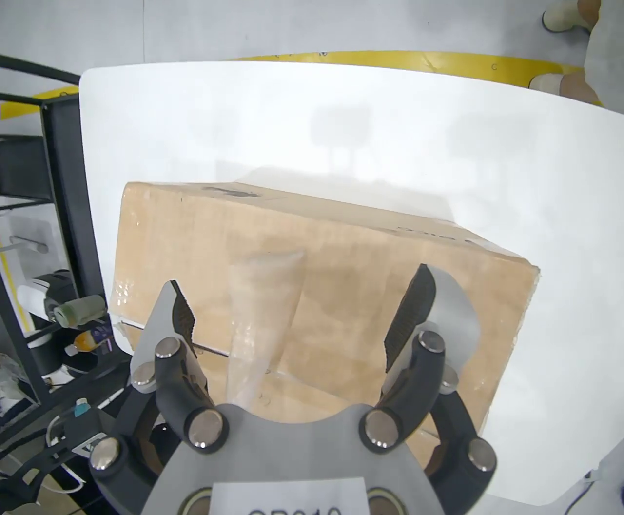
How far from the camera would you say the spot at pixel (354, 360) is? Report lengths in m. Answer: 0.165 m from the camera.
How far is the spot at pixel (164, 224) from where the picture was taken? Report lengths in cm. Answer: About 18.9 cm from the camera.
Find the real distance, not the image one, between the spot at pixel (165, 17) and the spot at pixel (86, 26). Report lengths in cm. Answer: Estimated: 49.5 cm.
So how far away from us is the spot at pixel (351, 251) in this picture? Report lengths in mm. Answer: Looks like 158 mm.
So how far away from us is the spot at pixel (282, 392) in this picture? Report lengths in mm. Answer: 191 mm or so.
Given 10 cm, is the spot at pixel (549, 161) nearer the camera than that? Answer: no
